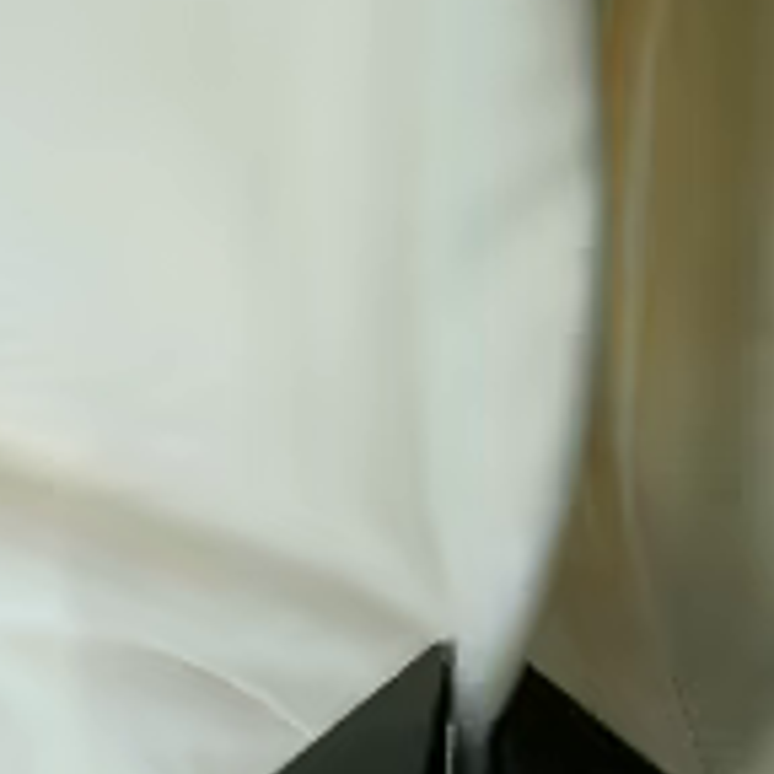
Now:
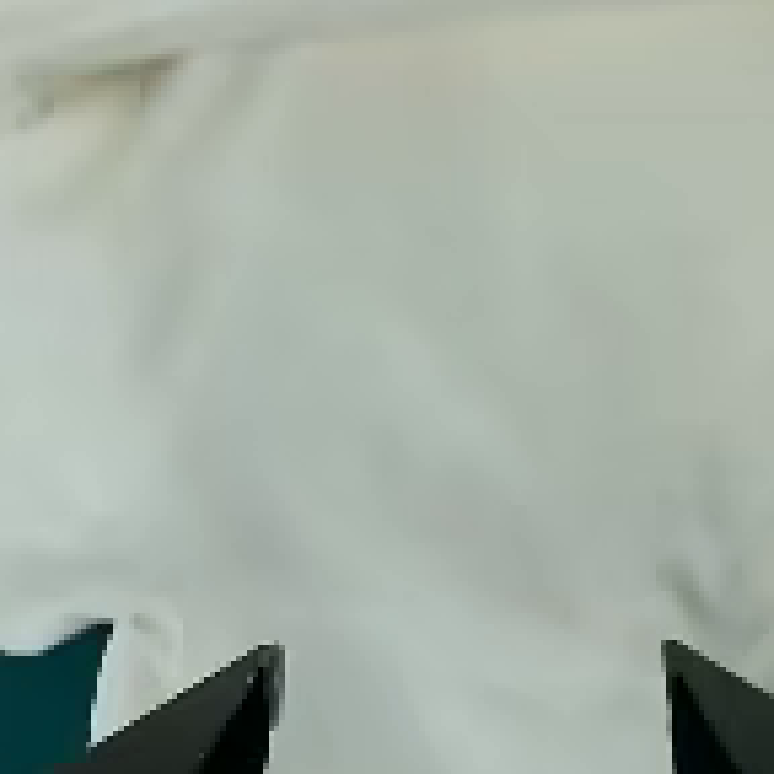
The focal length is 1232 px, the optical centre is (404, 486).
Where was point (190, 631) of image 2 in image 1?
out of view
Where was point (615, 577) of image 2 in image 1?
out of view
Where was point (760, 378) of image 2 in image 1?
out of view
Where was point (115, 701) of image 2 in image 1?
out of view
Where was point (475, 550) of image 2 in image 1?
out of view
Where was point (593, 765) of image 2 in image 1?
out of view
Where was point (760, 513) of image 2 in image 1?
out of view
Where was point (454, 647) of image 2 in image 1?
out of view
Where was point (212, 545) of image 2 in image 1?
out of view
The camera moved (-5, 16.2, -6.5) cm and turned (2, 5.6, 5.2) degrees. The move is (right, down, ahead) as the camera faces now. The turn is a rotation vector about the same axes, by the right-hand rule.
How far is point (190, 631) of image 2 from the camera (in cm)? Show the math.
Match in image 1: out of view, so can't triangulate
Depth by eye ≈ 40.4 cm
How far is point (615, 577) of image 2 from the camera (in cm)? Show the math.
Match in image 1: out of view, so can't triangulate
Depth by eye ≈ 31.3 cm
